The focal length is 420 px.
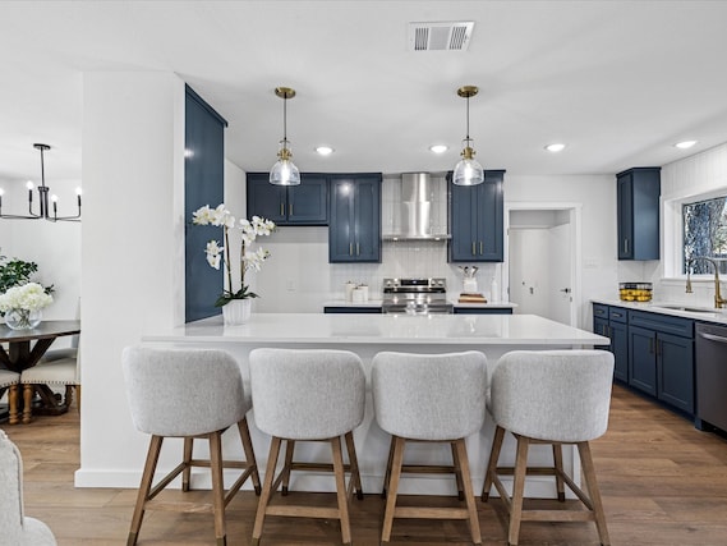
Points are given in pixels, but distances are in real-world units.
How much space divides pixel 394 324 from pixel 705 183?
347 centimetres

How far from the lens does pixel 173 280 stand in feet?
7.97

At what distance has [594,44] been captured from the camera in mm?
2037

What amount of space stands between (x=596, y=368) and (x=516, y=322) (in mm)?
815

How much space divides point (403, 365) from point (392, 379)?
0.26ft

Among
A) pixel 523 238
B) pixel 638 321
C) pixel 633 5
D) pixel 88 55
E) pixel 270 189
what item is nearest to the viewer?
pixel 633 5

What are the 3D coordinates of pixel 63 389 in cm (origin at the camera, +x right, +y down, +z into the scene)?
(-311, 121, 451)

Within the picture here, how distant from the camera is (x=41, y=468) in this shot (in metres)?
2.67

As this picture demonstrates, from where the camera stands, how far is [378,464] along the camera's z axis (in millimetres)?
2285

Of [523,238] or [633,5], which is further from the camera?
[523,238]

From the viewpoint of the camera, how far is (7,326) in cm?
380

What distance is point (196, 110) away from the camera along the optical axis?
2.70m

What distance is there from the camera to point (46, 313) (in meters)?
5.32

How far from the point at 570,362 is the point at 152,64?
8.37 feet

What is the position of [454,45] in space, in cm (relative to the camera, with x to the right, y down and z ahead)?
(44, -111, 204)

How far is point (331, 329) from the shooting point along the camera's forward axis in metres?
2.21

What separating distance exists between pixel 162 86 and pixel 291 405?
1.93m

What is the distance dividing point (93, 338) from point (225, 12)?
1852mm

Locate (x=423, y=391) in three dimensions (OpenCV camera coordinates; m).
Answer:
(0.24, 0.47, 1.68)

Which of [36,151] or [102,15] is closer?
[102,15]

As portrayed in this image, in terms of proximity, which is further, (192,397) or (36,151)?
(36,151)

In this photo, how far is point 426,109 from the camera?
2868mm

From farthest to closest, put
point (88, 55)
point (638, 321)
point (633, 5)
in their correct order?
point (638, 321)
point (88, 55)
point (633, 5)
